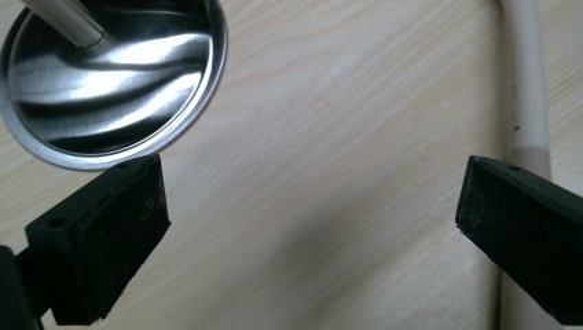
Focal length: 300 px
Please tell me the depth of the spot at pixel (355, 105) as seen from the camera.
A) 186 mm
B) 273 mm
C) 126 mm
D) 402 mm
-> A
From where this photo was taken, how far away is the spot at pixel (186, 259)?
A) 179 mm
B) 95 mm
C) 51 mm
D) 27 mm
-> A
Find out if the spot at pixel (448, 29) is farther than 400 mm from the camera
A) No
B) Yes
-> A
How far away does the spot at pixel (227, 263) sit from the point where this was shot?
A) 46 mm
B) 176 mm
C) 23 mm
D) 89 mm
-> B
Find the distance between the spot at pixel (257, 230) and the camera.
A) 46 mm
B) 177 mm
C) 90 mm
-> B
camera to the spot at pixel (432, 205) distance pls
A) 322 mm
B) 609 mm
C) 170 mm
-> C
